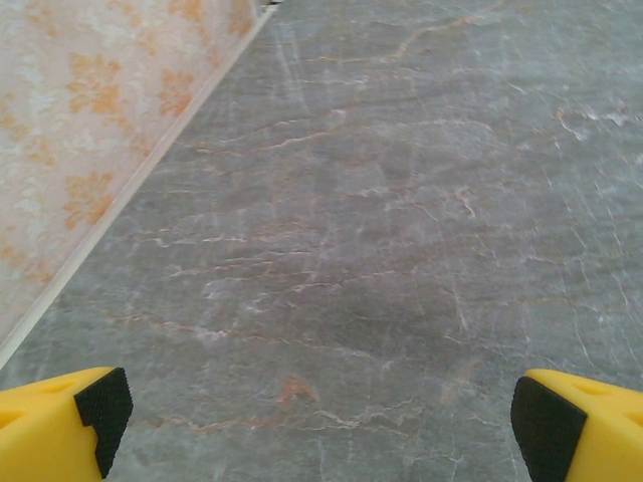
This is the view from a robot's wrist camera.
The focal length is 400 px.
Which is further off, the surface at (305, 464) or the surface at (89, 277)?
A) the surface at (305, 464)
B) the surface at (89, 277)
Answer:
B
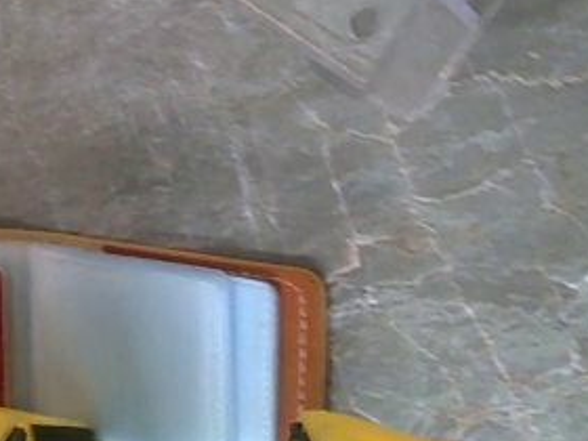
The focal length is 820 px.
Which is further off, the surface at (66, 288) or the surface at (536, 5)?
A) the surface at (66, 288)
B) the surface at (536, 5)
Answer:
A
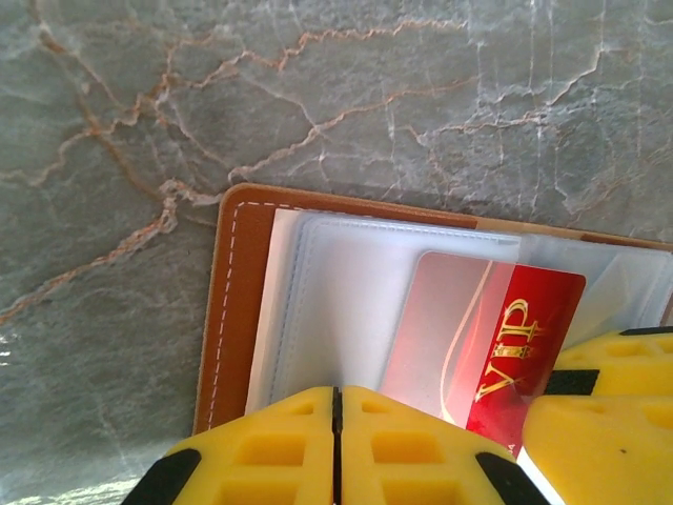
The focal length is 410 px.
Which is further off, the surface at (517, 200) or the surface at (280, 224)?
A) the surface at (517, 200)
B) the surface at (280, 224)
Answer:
A
